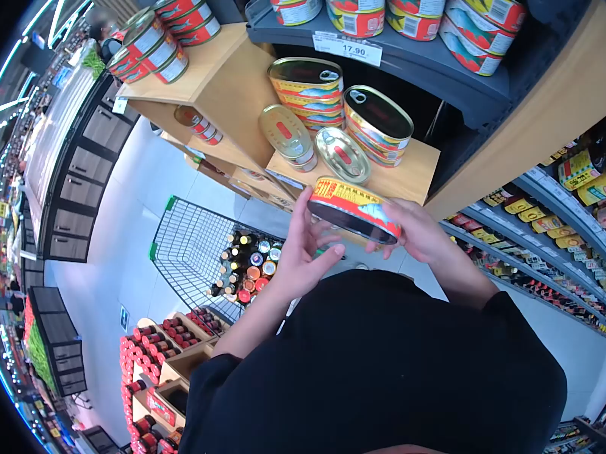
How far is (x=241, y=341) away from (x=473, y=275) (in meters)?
0.39

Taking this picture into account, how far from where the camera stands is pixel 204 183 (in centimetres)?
201.2

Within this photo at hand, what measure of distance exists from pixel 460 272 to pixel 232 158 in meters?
0.65

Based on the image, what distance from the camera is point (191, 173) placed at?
2.15 m

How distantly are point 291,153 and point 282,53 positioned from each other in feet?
0.77

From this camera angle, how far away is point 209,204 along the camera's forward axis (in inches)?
74.37

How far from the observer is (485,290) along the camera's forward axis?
0.29 metres

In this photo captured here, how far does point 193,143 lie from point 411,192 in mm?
696

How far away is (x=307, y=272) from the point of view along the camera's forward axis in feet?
0.99

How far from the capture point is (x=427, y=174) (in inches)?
17.34

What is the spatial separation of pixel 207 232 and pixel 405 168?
115.8 centimetres

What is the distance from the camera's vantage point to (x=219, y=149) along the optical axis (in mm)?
674

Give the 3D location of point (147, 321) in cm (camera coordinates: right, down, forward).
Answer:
(-95.6, 56.8, 109.8)

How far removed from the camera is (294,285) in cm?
31.0

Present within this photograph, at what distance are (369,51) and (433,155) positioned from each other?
0.30 m

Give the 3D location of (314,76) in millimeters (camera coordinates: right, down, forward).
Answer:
(14, -266, 351)

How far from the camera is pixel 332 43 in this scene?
247 mm

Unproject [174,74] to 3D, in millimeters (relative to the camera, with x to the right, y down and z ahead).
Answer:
(-231, -258, 293)
